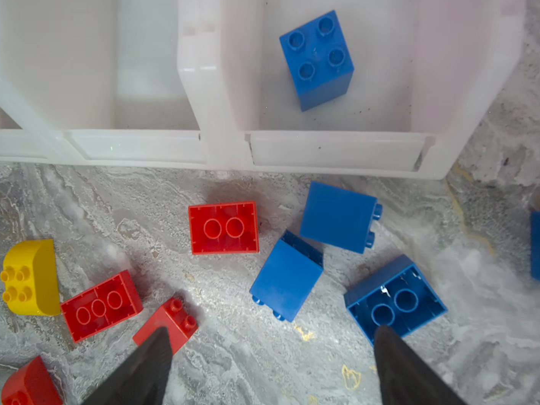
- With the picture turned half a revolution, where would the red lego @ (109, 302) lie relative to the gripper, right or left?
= right
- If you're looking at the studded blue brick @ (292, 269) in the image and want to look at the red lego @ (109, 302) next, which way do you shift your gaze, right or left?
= left
